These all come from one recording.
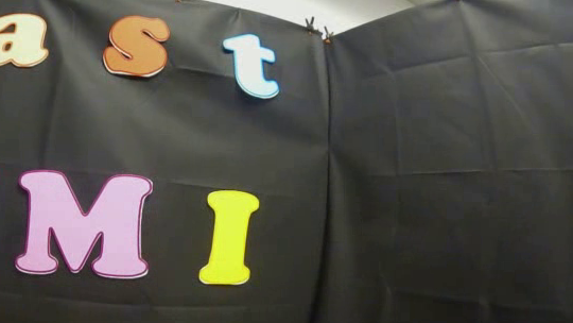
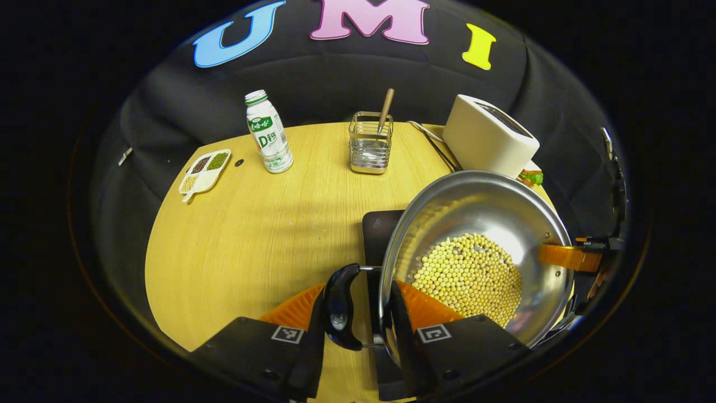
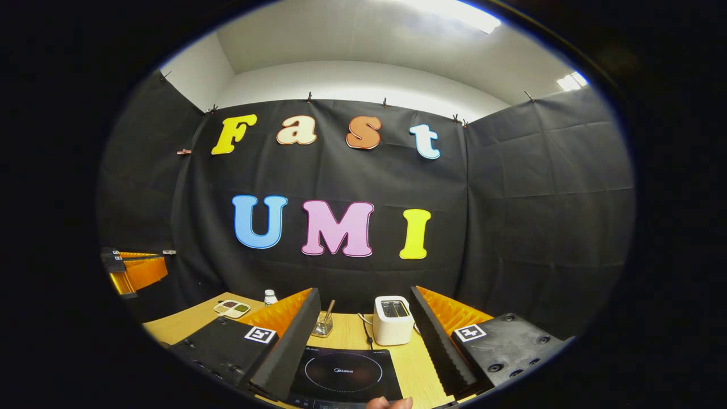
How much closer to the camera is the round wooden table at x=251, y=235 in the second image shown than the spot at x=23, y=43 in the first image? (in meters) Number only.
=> 0.522
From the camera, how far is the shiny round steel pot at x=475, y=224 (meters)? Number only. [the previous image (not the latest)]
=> 0.215
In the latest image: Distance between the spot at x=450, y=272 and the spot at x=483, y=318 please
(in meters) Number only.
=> 1.092
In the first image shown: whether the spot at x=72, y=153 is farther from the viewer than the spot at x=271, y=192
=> no
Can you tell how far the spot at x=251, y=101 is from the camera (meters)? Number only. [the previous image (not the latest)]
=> 0.210
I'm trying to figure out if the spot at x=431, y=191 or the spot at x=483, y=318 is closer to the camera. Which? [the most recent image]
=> spot at x=483, y=318
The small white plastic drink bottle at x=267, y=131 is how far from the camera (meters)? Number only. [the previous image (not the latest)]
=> 0.265
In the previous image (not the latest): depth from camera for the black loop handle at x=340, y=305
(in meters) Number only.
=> 0.107
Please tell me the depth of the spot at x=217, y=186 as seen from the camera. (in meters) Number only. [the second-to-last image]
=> 0.343
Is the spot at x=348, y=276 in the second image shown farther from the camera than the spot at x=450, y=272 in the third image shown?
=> no
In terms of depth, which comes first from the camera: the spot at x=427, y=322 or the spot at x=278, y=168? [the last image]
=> spot at x=427, y=322
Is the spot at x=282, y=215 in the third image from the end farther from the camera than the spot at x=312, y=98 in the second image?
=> yes
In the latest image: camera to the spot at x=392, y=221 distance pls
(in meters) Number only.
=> 0.981
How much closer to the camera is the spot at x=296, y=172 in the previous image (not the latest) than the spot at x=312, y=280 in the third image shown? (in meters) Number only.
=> 0.533
